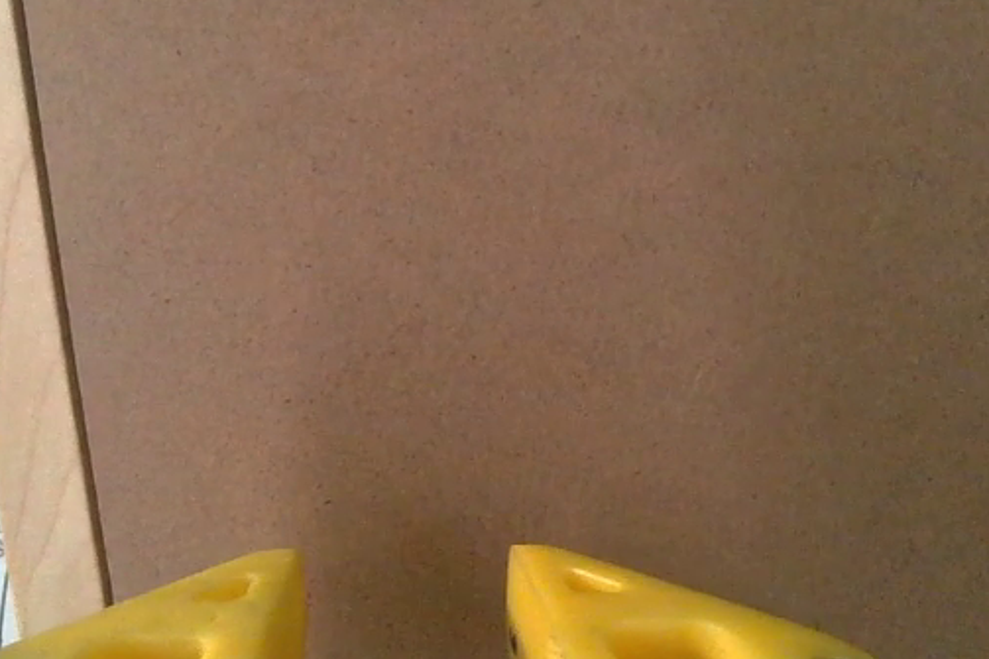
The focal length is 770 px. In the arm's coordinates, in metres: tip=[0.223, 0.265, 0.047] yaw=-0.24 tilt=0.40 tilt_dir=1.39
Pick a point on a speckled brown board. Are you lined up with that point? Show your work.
Speckled brown board: at (529, 179)
Where the gripper would land: (408, 516)
Offset right in the picture ≈ 0.019 m
Offset up in the picture ≈ 0.051 m
Picture right, in the arm's axes = (cos(yaw), sin(yaw)) = (cos(-0.24), sin(-0.24)) = (0.971, -0.238)
Picture up, in the arm's axes = (-sin(yaw), cos(yaw)) = (0.238, 0.971)
Move = offset right · picture right + offset up · picture up = 0.019 · (0.971, -0.238) + 0.051 · (0.238, 0.971) = (0.031, 0.045) m
Target = tip + move = (0.223, 0.265) + (0.031, 0.045) = (0.254, 0.310) m
Length of the move = √(0.031² + 0.045²) = 0.055 m
Lined up (within 0.02 m)? 0.055 ≥ 0.02, so no
